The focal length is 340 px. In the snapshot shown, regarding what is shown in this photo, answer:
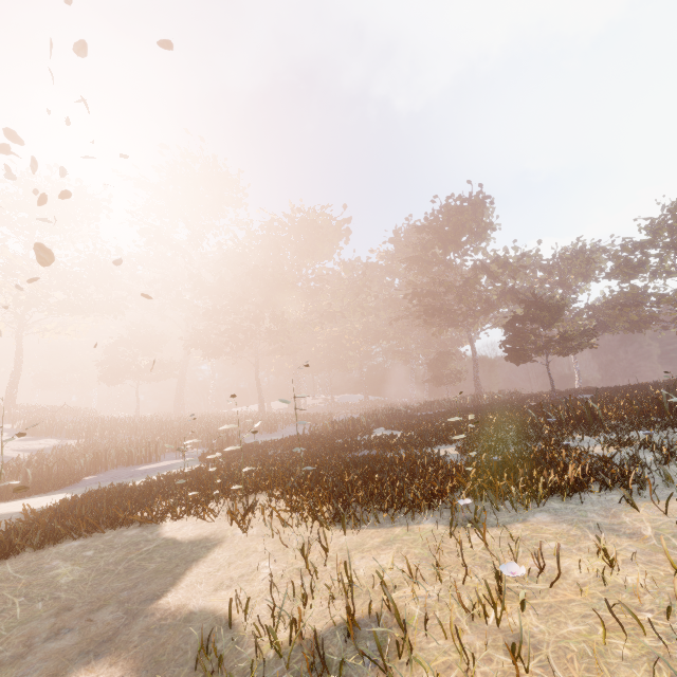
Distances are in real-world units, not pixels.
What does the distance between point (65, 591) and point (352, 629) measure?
422 cm

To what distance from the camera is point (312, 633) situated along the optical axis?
327 centimetres

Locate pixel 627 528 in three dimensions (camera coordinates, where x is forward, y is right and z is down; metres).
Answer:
(3.95, 3.37, 2.21)

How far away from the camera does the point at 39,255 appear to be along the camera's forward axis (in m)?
5.74

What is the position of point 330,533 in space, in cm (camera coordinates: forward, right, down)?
(529, -12, 305)

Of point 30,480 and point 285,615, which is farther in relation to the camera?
point 30,480

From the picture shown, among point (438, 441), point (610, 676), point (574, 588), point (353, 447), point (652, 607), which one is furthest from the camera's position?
point (353, 447)

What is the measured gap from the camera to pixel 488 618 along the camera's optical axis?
9.67 feet

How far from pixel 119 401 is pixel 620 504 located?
78.1m

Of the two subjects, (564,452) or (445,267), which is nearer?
(564,452)

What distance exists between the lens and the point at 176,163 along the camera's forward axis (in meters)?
49.5

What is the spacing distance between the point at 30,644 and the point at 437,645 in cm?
442

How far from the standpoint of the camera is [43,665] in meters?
3.45

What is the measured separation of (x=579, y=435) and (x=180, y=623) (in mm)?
10732

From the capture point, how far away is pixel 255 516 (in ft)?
21.3

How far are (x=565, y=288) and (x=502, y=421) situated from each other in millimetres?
41151

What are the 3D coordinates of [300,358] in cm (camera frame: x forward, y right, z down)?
(7706, -855, 446)

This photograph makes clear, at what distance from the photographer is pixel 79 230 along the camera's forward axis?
134 ft

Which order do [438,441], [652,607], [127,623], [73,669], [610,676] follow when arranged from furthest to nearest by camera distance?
1. [438,441]
2. [127,623]
3. [73,669]
4. [652,607]
5. [610,676]

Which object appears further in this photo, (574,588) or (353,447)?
(353,447)

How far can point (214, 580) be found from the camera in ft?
14.8

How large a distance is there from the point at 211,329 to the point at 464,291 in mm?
33727

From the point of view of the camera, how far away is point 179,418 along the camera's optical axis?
116 feet
